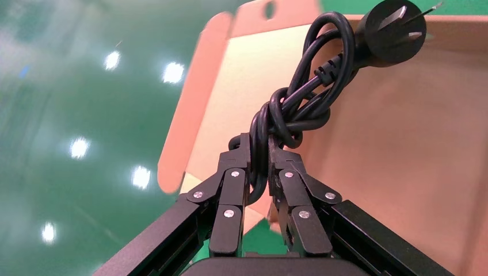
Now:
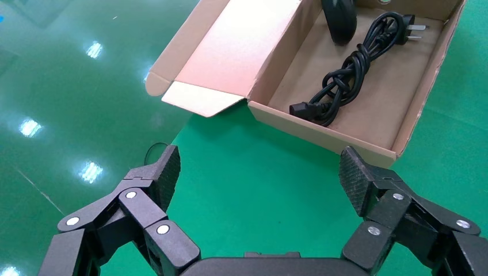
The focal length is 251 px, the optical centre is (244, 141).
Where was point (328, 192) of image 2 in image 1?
out of view
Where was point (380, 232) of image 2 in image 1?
on the gripper
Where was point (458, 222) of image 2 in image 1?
on the gripper
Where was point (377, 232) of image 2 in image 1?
on the gripper
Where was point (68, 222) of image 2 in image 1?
on the gripper
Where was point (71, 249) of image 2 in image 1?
on the gripper
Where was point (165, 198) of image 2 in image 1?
on the gripper
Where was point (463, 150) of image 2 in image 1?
out of view
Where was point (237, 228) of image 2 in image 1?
out of view
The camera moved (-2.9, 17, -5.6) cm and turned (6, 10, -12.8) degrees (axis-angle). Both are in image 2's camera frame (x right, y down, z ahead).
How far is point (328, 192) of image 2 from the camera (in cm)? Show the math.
In image 1: out of view, so can't triangulate
Estimated depth: about 30.0 cm
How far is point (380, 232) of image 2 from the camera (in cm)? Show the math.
In image 1: it moves with the camera, so can't triangulate
Estimated depth: about 8.4 cm
